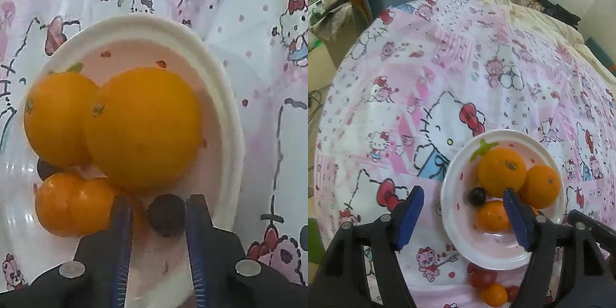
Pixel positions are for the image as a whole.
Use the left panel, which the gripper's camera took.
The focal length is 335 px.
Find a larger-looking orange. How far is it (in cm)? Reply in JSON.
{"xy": [143, 129], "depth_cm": 15.3}
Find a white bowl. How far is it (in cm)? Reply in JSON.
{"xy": [233, 113], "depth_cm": 14.9}
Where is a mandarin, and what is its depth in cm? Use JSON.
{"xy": [77, 203], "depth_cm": 18.1}
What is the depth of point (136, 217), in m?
0.182
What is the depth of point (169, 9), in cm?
21.0
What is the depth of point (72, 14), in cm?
27.5
